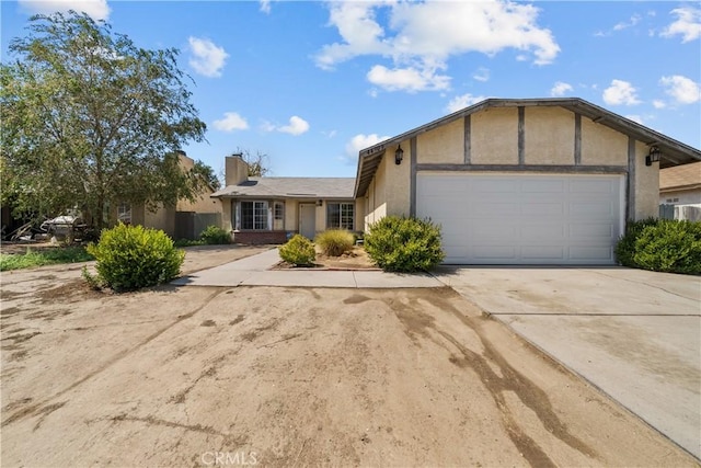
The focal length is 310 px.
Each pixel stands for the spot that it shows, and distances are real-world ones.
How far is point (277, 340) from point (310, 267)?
14.9 feet

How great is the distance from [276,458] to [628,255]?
1027 cm

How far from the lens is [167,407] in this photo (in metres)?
2.46

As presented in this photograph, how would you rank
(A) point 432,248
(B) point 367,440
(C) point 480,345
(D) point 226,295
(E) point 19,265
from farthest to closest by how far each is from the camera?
(E) point 19,265, (A) point 432,248, (D) point 226,295, (C) point 480,345, (B) point 367,440

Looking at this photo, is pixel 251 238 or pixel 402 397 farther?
pixel 251 238

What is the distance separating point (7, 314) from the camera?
15.6 ft

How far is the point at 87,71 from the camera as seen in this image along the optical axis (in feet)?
43.7

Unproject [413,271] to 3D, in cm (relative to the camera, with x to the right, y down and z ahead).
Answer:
(154, 91, 750)

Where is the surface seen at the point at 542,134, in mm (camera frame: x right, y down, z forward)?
(5340, -2769, 8523)

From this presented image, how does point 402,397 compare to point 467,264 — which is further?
point 467,264

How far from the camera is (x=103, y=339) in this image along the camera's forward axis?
384cm

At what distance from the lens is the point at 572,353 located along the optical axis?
3281 millimetres

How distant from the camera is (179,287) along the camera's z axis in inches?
239

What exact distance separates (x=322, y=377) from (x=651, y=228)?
948cm

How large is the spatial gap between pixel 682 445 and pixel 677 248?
311 inches

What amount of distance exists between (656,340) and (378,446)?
3.78 metres

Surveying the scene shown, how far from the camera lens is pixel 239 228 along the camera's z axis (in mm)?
17562

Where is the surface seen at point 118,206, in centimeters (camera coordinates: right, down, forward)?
(-1215, -144, 1609)

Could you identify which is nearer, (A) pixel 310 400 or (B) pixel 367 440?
(B) pixel 367 440

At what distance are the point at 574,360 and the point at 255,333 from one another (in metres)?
3.60

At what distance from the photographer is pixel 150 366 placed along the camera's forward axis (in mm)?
3133

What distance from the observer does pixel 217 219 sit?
1997 centimetres

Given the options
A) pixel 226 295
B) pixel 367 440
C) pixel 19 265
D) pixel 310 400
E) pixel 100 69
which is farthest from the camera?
pixel 100 69
